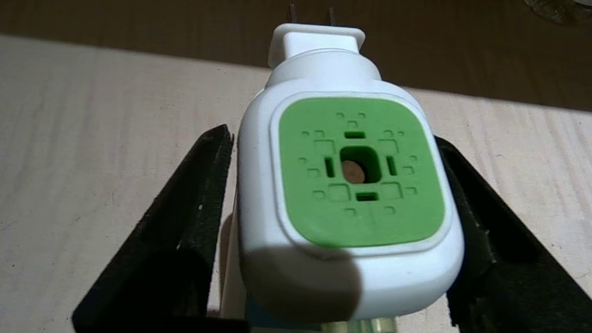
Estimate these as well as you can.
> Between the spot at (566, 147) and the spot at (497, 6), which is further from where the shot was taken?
the spot at (497, 6)
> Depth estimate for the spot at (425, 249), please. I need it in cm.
7.6 centimeters
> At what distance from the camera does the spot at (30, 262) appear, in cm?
17.2 centimeters
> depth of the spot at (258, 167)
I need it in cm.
8.1 centimeters
